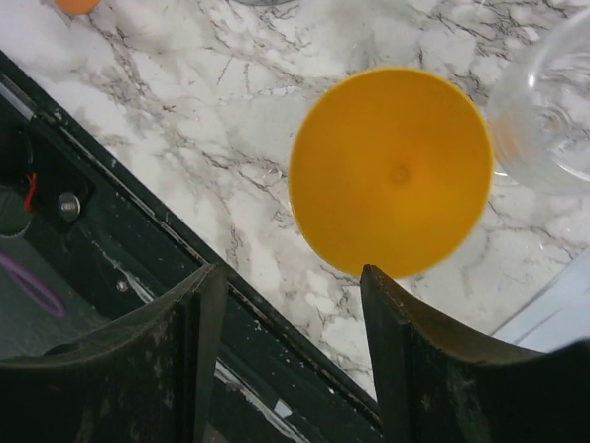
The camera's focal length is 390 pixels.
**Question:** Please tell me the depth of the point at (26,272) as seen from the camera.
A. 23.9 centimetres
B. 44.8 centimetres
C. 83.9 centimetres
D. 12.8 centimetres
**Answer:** B

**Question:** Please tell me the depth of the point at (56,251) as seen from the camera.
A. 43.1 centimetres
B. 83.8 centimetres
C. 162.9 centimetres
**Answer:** A

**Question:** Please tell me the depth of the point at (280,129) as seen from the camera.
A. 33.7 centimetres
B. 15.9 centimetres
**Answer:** A

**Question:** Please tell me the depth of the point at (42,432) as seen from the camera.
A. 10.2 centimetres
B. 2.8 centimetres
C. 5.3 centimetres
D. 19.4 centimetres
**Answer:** C

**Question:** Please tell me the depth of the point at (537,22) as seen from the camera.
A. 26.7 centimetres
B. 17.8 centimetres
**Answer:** A

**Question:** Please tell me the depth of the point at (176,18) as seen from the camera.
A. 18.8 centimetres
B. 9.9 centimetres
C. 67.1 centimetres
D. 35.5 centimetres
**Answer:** D

